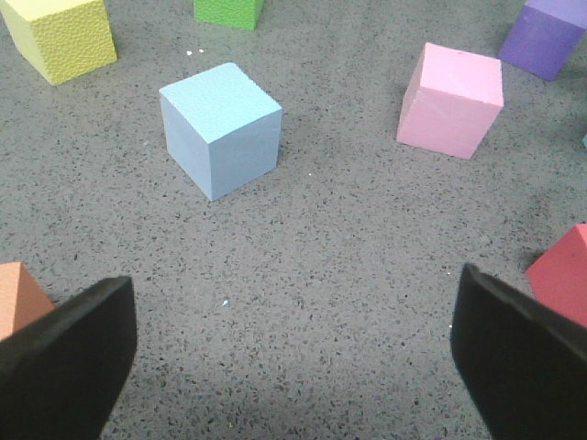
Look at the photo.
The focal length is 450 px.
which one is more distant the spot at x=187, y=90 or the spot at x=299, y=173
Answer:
The spot at x=299, y=173.
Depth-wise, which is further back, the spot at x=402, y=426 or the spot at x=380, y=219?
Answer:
The spot at x=380, y=219.
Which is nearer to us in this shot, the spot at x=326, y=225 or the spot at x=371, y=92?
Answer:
The spot at x=326, y=225.
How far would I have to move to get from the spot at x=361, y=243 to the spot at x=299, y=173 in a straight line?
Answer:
Approx. 7.4 centimetres.
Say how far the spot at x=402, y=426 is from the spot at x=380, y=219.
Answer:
Approx. 13.7 centimetres.
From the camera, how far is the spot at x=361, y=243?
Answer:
Approx. 31.4 centimetres.
